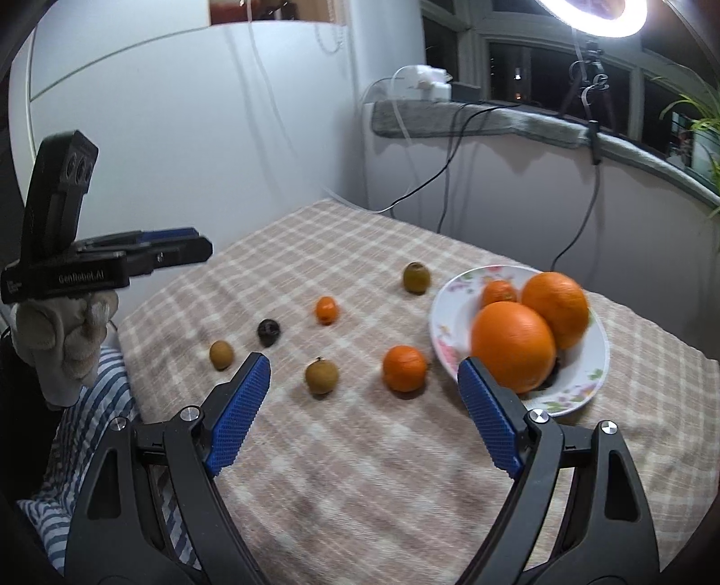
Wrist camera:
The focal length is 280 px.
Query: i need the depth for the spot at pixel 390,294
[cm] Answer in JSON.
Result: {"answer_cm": 31.0}
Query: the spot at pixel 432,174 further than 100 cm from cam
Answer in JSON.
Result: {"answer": false}
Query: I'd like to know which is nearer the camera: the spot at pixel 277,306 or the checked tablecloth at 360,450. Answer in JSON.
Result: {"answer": "checked tablecloth at 360,450"}
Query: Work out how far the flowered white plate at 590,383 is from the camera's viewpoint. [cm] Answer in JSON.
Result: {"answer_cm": 15.6}
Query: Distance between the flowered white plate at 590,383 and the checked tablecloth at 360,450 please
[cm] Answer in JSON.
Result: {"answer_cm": 19.1}
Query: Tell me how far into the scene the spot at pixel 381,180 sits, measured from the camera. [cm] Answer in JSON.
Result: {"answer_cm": 61.4}
